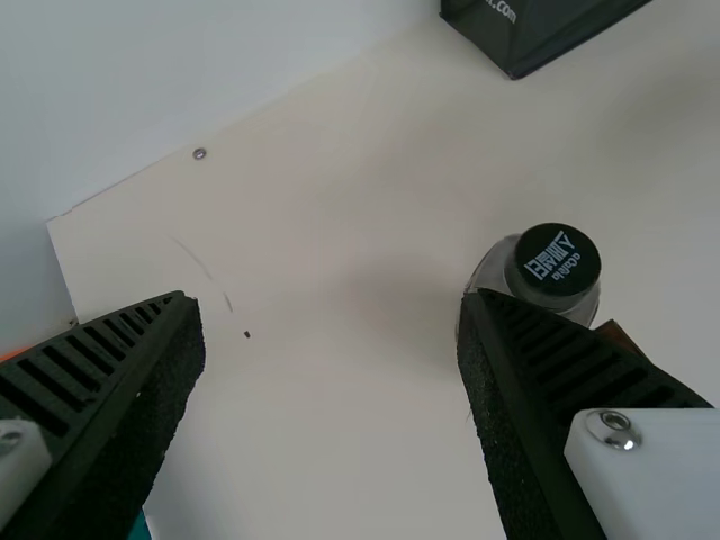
How far is the spot at (227, 366) from the bottle seen at (554, 262)? No need to be exact. Use a full sentence. The actual distance between the spot at (227, 366) and the bottle seen at (554, 262) is close to 0.27 m.
Looking at this photo, would you say the bottle seen at (554, 262) is nearer to the camera than the spot at (709, 123)? yes
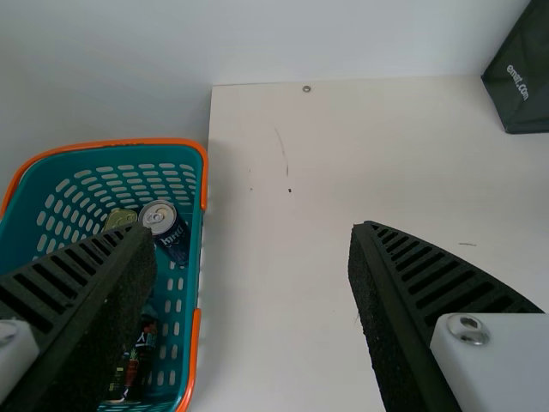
How far is the spot at (89, 41) from the dark can seen at (171, 232)? No need to be exact. Use a full sentence. The actual distance between the spot at (89, 41) and the dark can seen at (171, 232) is close to 0.33 m.
Looking at this photo, would you say the spot at (304, 192) is nearer to the camera than the spot at (328, 313)? no
